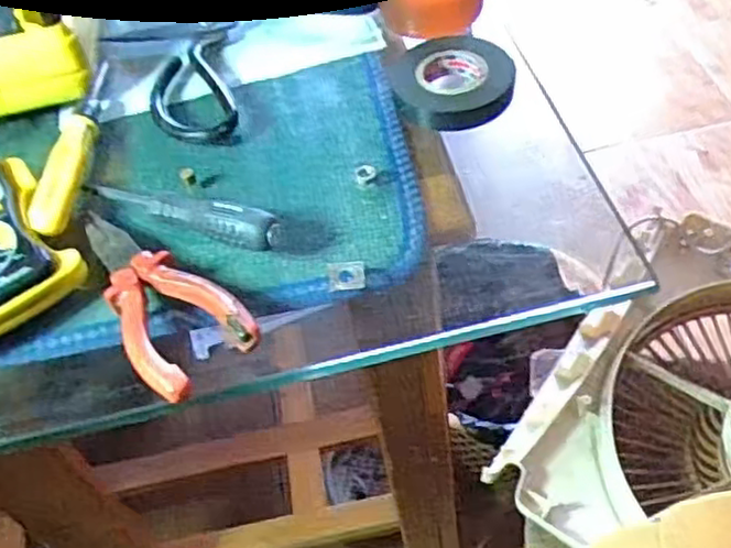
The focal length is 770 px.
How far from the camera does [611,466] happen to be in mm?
554

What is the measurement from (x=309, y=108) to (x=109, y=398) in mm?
214

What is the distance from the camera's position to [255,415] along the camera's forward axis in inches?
33.65

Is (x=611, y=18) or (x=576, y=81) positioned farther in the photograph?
(x=611, y=18)

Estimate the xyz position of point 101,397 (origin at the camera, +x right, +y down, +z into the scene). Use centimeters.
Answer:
(-12.0, 5.6, 34.7)

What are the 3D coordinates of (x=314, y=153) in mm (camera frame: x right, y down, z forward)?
(-30, -70, 444)

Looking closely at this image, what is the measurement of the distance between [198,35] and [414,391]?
0.956 feet

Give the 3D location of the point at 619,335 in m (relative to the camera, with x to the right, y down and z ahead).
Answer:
(0.204, 0.049, 0.615)

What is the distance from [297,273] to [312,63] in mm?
182

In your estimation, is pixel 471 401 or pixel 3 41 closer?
pixel 3 41

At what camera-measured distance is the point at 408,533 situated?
77.6 cm

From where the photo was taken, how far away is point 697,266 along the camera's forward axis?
0.650 m

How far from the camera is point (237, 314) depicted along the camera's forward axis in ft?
1.133

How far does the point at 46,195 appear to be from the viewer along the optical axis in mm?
405

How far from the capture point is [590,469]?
57.5cm

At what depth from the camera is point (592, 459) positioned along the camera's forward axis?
58.1cm

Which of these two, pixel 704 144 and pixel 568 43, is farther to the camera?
pixel 568 43

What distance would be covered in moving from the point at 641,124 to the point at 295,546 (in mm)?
1023

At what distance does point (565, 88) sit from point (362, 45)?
111.4 cm

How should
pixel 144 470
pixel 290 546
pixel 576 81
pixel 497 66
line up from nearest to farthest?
pixel 497 66 < pixel 144 470 < pixel 290 546 < pixel 576 81

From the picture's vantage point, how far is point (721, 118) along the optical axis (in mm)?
1413

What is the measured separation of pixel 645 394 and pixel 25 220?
0.478m

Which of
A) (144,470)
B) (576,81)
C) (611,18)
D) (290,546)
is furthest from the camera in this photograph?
(611,18)
